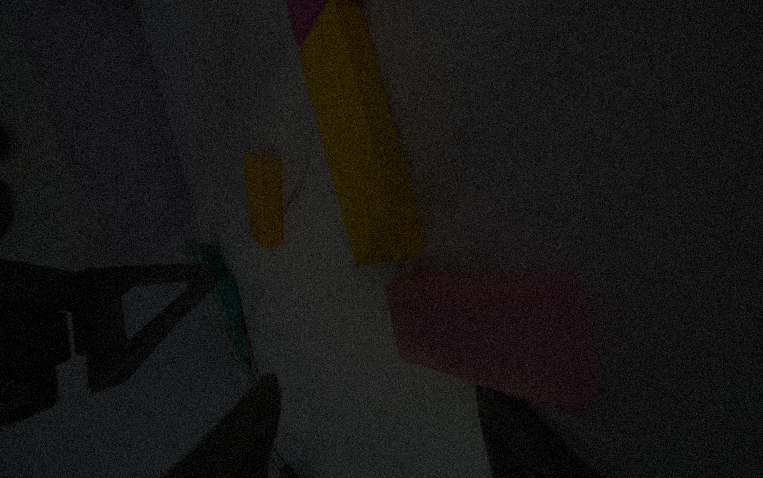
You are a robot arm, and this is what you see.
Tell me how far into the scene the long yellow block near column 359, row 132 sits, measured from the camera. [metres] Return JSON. {"value_m": 0.10}
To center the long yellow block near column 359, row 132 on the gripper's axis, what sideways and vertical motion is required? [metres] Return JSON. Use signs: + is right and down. {"right_m": -0.01, "down_m": -0.07}
